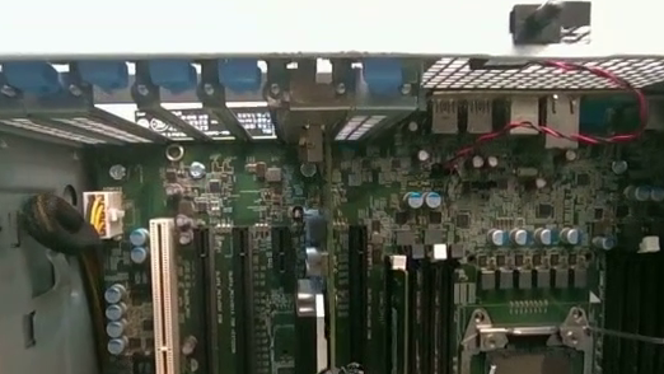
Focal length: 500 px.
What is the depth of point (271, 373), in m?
0.274
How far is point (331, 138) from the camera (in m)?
0.244
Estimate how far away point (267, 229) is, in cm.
26.8
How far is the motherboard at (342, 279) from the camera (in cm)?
27.4
